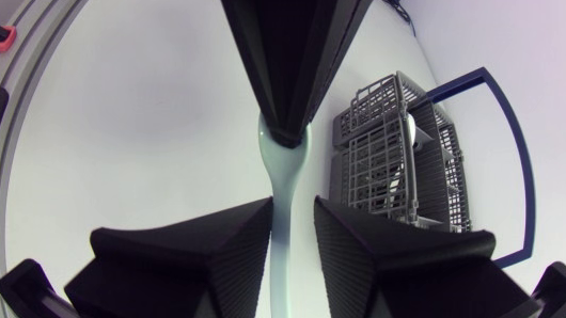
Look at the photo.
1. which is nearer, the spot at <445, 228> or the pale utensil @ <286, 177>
the pale utensil @ <286, 177>
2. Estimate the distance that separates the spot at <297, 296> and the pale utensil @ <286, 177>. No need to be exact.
0.18 metres
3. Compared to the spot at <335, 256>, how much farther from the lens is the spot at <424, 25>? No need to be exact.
0.62 metres
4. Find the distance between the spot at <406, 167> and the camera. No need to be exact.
0.19 metres
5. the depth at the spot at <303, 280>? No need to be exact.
0.23 metres
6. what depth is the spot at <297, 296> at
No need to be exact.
0.22 metres
